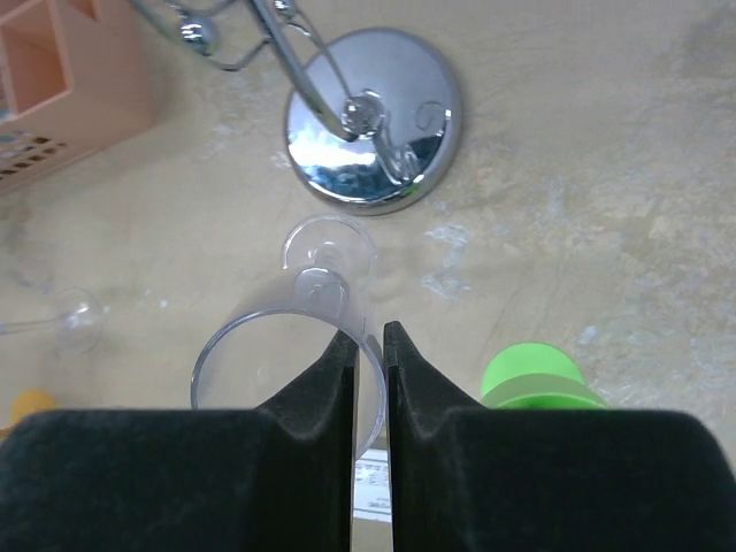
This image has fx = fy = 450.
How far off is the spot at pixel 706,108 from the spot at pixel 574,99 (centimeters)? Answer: Roughly 8.5 centimetres in a straight line.
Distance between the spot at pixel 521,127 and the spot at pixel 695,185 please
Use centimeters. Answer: I get 12.5 centimetres.
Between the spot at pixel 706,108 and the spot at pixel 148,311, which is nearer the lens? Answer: I'd say the spot at pixel 706,108.
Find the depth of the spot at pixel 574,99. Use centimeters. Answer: The depth is 32.8 centimetres.
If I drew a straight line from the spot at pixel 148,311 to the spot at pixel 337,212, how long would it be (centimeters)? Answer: It's about 21.7 centimetres.
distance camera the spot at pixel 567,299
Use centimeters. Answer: I'd say 33.2 centimetres.
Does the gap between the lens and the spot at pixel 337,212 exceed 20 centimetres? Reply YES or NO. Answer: YES
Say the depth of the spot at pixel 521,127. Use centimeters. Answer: About 33.9 centimetres from the camera.
